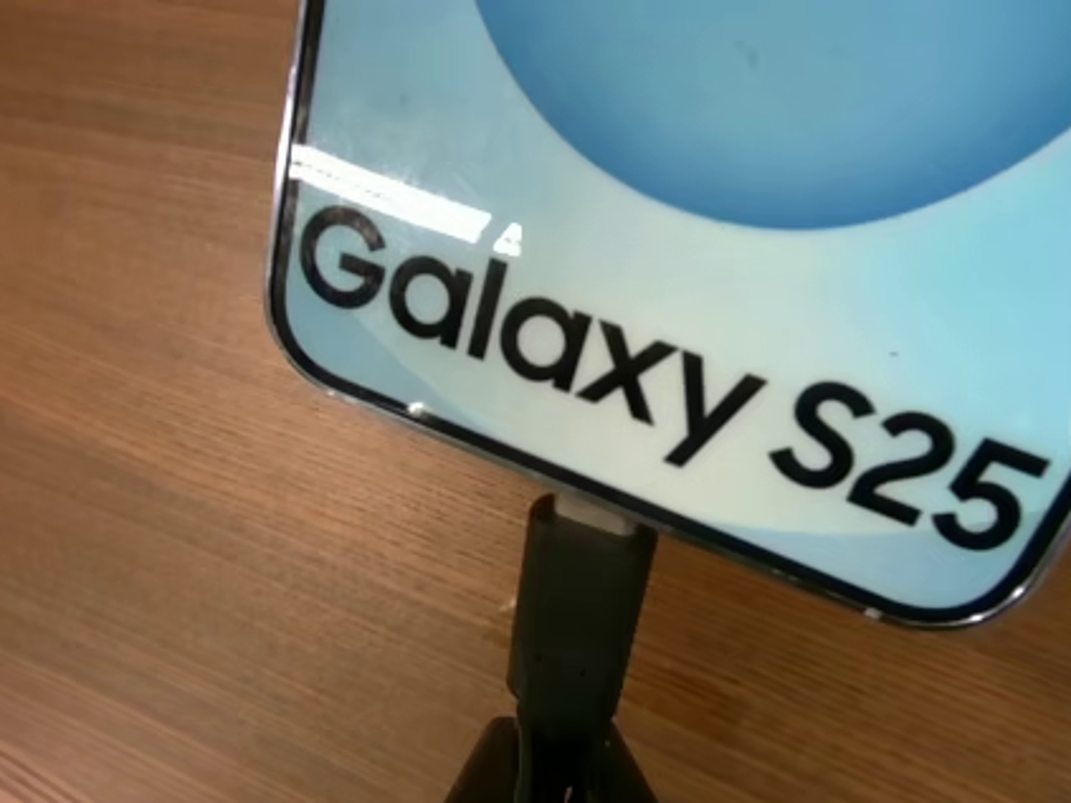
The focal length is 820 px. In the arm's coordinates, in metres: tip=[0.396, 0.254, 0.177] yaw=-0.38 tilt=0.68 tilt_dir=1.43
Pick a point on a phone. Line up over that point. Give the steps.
Phone: pixel (778, 262)
Going straight down, the gripper lands at: (663, 685)
Gap right in the image ≈ 0.025 m
Gap up in the image ≈ 0.040 m
Image right, in the arm's axes = (cos(yaw), sin(yaw)) = (cos(-0.38), sin(-0.38)) = (0.929, -0.371)
Image up, in the arm's axes = (-sin(yaw), cos(yaw)) = (0.371, 0.929)
Move = gap right × image right + gap up × image up = 0.025 × (0.929, -0.371) + 0.040 × (0.371, 0.929) = (0.038, 0.028) m
Goal = tip + move = (0.396, 0.254) + (0.038, 0.028) = (0.434, 0.282) m
Distance to move = √(0.038² + 0.028²) = 0.047 m
Lined up to begin with (within 0.02 m)? 0.047 ≥ 0.02, so no
